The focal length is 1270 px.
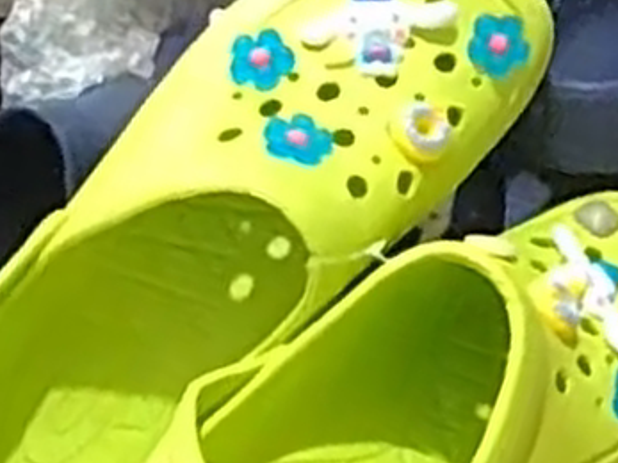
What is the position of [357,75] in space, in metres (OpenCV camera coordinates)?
(0.018, -0.060, 0.487)

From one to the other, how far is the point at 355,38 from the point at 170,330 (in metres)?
0.139

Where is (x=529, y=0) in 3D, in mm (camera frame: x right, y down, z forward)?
(88, -92, 499)

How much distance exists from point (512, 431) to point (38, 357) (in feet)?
0.661

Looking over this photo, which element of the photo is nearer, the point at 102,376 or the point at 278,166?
the point at 278,166

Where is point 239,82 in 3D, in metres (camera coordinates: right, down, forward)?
(-0.026, -0.057, 0.487)

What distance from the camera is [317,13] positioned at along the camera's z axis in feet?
1.623

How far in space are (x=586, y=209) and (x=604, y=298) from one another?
0.059 metres

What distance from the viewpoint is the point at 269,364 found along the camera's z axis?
1.432 feet

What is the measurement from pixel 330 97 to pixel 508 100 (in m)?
0.074

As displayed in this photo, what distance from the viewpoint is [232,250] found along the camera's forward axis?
0.516 meters

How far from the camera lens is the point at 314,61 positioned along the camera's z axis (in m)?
0.491

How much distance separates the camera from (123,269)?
1.683ft

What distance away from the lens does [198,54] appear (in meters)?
0.506

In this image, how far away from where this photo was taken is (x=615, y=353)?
0.468 m

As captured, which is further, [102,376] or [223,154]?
[102,376]

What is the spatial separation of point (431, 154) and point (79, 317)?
15.5 centimetres

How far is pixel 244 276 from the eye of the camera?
0.514 metres

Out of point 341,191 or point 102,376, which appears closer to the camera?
point 341,191

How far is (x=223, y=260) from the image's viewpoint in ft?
1.691
